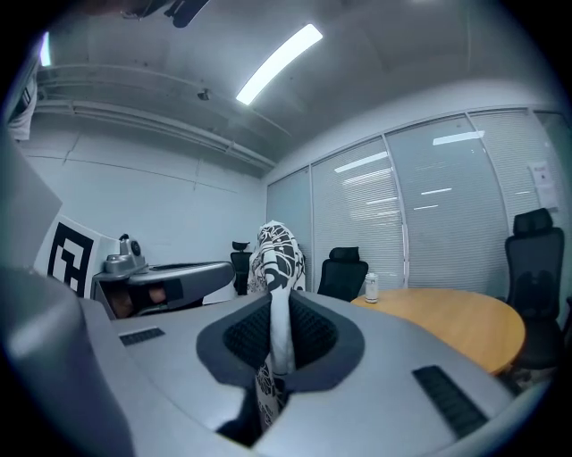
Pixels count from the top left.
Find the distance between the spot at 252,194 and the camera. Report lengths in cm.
274.1 centimeters.
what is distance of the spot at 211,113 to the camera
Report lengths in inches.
75.1 inches.
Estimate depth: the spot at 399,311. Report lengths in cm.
53.4 centimeters.
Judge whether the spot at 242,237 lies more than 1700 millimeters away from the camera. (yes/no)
Yes.
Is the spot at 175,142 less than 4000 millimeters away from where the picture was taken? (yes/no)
Yes.
